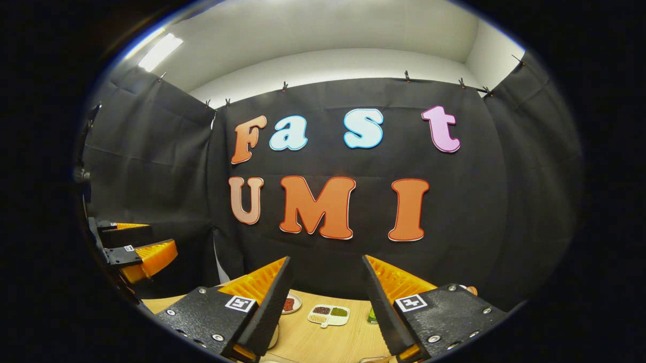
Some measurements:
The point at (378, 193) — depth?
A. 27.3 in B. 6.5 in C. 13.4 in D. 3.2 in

A.

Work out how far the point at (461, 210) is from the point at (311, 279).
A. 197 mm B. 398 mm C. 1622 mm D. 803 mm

D.

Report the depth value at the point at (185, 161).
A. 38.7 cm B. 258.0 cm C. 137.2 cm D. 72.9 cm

D.

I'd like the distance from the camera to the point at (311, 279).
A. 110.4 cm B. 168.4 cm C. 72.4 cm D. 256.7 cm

C.

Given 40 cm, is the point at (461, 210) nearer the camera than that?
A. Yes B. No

B.

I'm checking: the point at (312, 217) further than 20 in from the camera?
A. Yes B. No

A.

